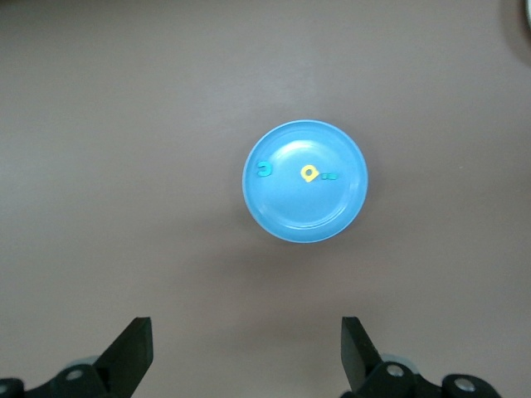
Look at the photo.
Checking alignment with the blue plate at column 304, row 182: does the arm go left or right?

right

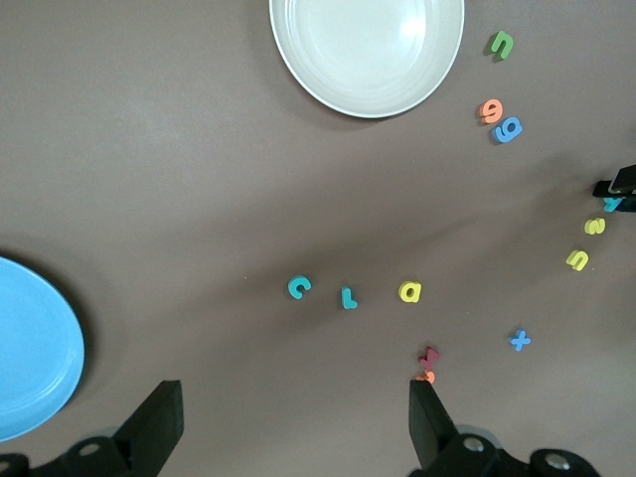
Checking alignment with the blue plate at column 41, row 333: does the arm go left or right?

left

